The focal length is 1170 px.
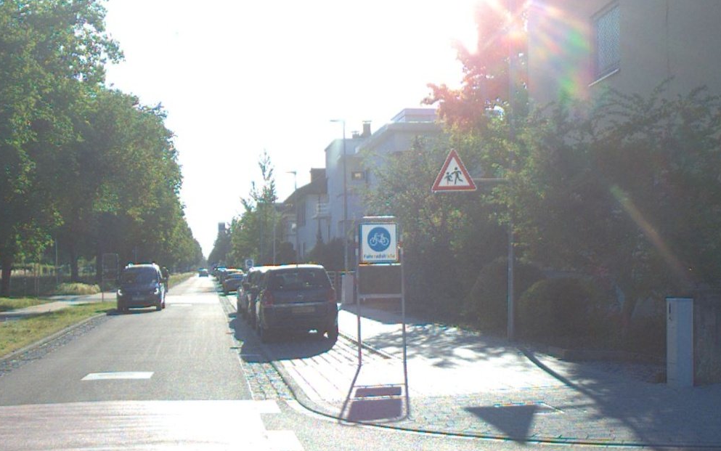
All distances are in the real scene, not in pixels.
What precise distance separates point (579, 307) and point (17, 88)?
2346cm

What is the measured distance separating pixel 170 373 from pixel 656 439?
981 cm

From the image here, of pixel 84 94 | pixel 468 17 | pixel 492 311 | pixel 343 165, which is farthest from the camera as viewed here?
pixel 343 165

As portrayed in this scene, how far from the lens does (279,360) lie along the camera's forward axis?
69.2ft

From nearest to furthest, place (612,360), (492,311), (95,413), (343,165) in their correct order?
(95,413) → (612,360) → (492,311) → (343,165)

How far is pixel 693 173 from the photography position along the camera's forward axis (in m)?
21.7

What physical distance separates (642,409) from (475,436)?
7.17 feet

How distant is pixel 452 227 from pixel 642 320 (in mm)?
14025

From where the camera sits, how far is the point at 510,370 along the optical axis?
16738 mm

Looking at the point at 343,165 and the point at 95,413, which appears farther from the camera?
the point at 343,165

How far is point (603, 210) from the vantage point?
2013cm

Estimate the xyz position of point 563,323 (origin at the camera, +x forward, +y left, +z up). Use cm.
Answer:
(2139, -372, -171)

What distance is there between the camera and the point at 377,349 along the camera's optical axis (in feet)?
72.0

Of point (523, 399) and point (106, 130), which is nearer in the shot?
point (523, 399)

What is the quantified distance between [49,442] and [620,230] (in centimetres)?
1138

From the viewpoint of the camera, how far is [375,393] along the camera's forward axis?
14700 millimetres

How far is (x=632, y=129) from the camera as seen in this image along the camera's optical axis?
20714 millimetres

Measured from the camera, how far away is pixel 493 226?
105 feet

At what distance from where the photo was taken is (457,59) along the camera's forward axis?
4896cm

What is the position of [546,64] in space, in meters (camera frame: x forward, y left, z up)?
(30.90, -4.89, 4.03)

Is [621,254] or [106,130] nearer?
[621,254]

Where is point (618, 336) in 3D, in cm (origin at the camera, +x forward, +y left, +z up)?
(1976, -438, -179)

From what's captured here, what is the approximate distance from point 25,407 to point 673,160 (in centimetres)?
1151
